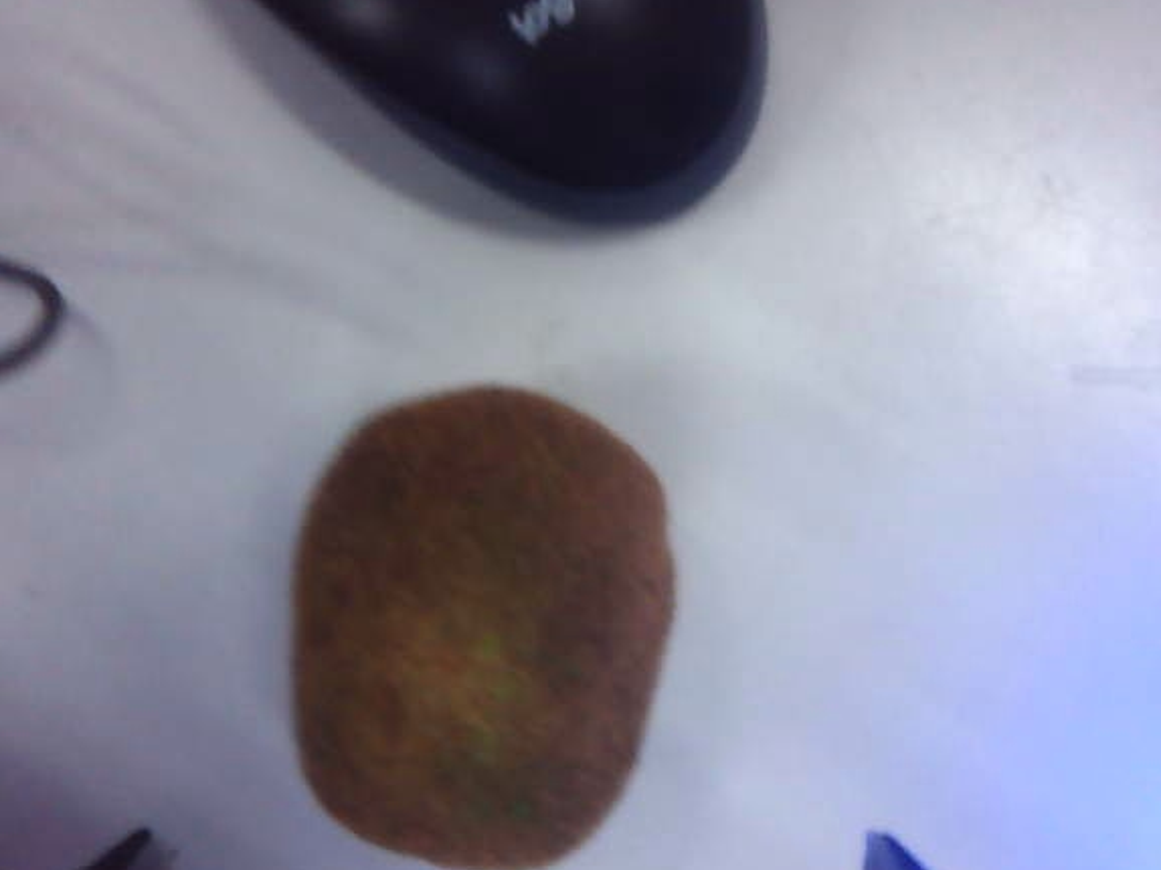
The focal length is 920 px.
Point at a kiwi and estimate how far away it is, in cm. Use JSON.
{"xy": [482, 626], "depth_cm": 11.5}
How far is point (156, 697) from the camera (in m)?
0.177
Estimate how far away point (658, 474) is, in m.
0.162
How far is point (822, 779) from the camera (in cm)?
16.5
